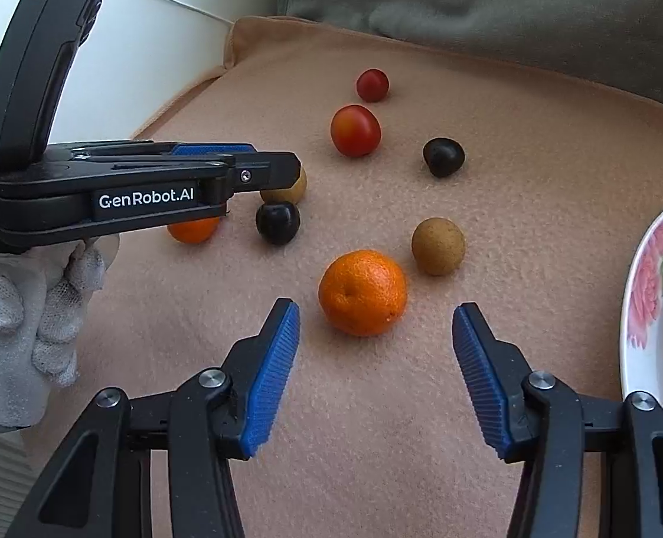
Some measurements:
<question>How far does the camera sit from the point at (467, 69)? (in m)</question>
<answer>0.244</answer>
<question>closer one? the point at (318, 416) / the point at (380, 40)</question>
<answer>point at (318, 416)</answer>
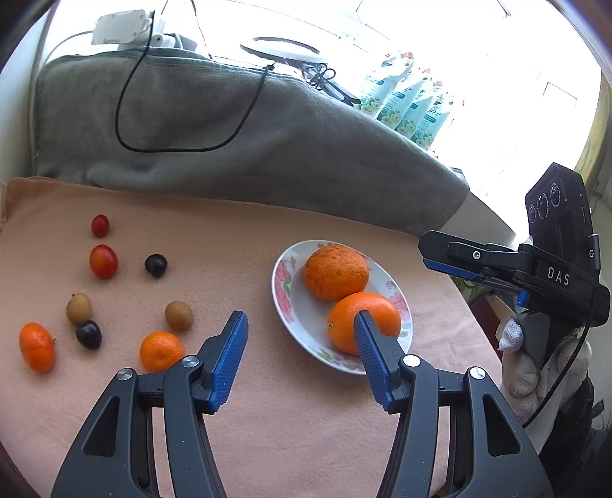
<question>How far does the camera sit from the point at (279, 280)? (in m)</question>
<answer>0.236</answer>
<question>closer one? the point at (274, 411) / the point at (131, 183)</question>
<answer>point at (274, 411)</answer>
